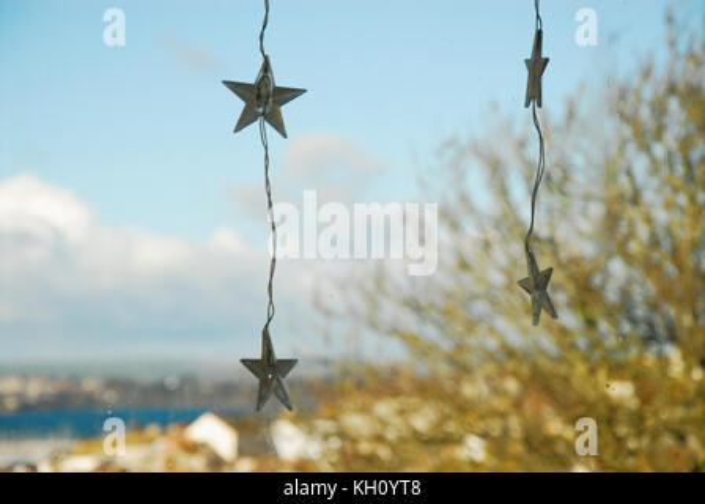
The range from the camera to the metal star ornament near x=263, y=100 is 692mm.
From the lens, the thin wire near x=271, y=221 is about 696mm away.
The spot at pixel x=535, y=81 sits 703mm from the camera.
